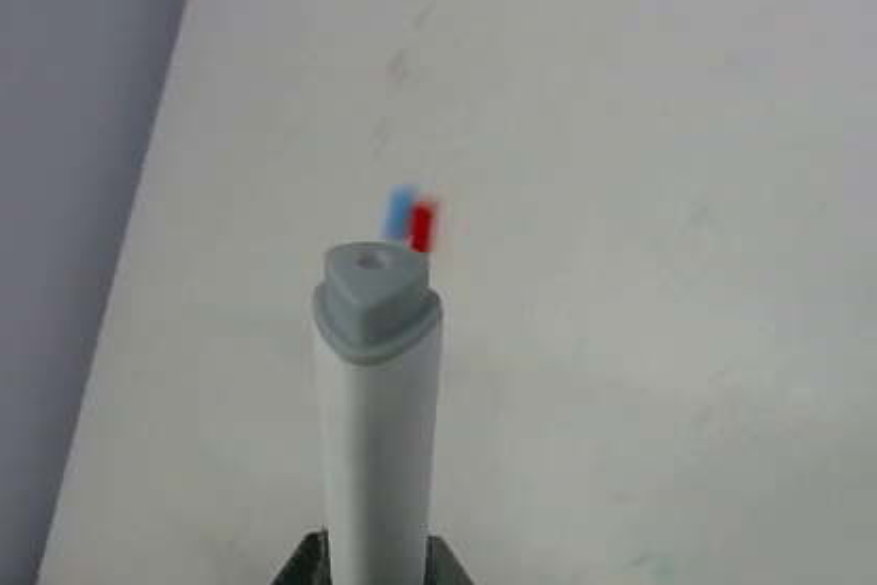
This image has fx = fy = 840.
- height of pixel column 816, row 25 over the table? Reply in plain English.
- Its height is 0 millimeters.
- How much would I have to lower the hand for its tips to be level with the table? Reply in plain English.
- The tips are 215 millimeters up.
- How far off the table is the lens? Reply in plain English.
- It's 323 millimeters up.
